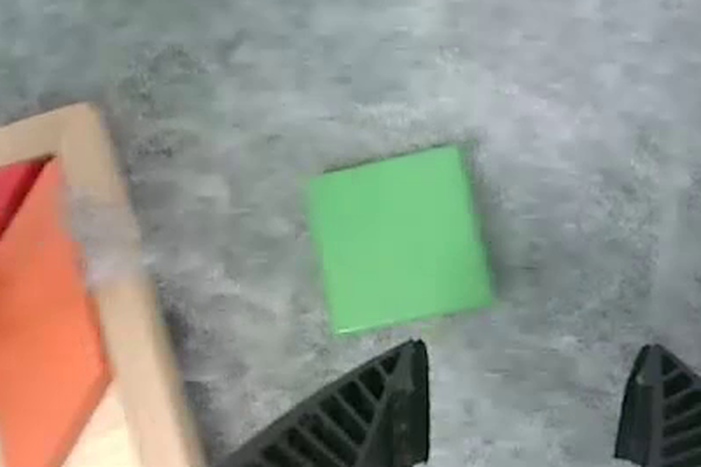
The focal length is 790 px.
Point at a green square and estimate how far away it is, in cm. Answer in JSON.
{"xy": [399, 236], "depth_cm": 17.7}
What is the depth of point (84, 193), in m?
0.186
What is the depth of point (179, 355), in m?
0.184
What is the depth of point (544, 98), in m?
0.189
